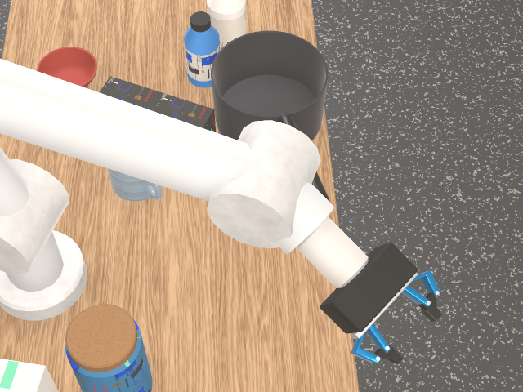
Let me check the distance from the bowl seen at (69, 65) to the jar seen at (107, 351). Reply in plain English. -> My estimate is 0.59 m.
What is the Euclidean distance between the bottle seen at (200, 49) and the spot at pixel (405, 112)? Reply in plain English. -> Straight line: 1.37 m.
Tell me the distance from the camera to the jar seen at (107, 351). Reply in plain English. -> Its depth is about 0.93 m.
Say which is nearer to the lens: the spot at pixel (2, 220) or the bottle seen at (200, 49). Reply in plain English. -> Looks like the spot at pixel (2, 220).
What distance separates the spot at pixel (405, 112) from the camera? Reply in plain English. -> Depth: 2.54 m.
Let me know the depth of the spot at pixel (222, 312). Reply in plain English. -> Close to 1.12 m.
Can you measure the spot at pixel (222, 312) to the pot seen at (270, 84)? Reply in plain English. -> I'd say 0.40 m.
